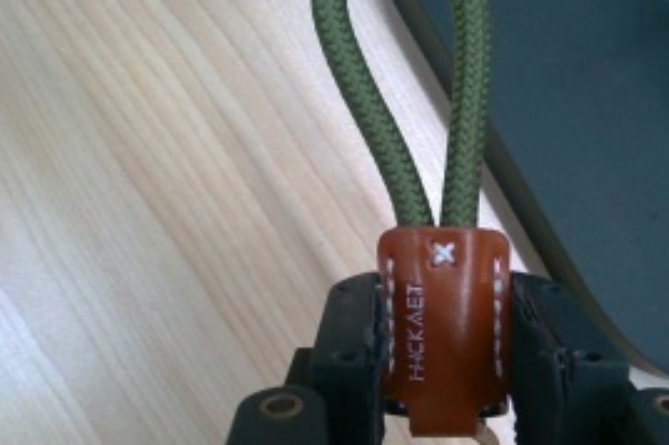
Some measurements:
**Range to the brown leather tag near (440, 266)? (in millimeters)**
The brown leather tag near (440, 266) sits about 82mm away.

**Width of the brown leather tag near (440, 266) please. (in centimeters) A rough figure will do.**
Approximately 2cm.

